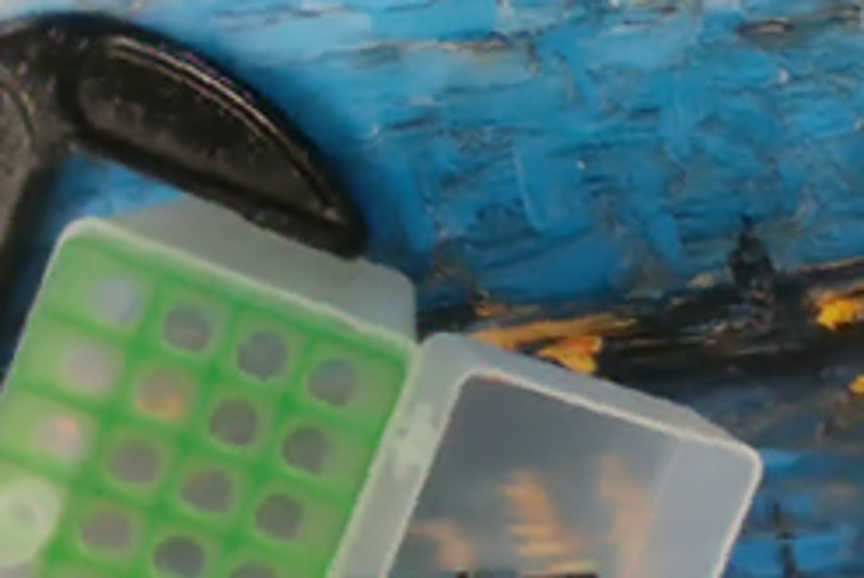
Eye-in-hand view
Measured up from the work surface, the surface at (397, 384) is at 0.131 metres.
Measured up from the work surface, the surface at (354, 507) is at 0.131 metres.
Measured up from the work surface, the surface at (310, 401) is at 0.131 metres.
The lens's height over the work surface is 0.484 metres.
